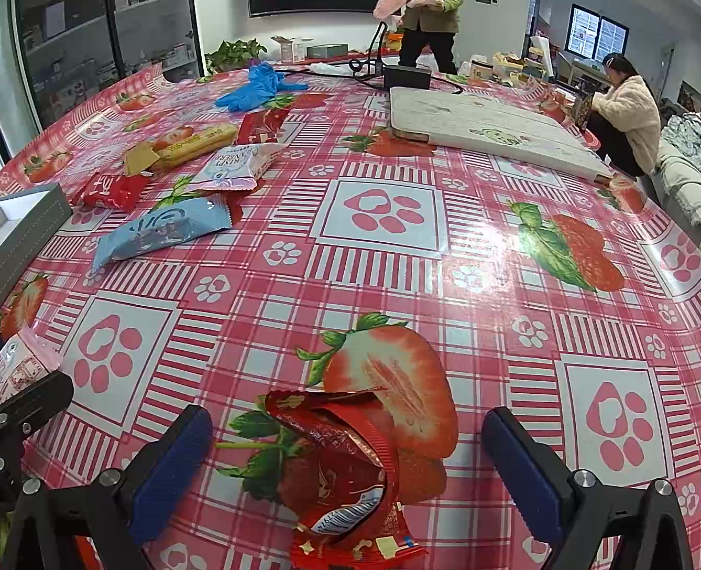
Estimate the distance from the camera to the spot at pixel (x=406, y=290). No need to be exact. 15 centimetres
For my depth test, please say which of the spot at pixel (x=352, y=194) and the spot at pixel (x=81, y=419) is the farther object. the spot at pixel (x=352, y=194)
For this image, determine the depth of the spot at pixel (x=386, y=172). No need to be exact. 23 centimetres
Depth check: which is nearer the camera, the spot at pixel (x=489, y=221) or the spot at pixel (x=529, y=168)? the spot at pixel (x=489, y=221)
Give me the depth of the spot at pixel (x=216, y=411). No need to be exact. 11 centimetres
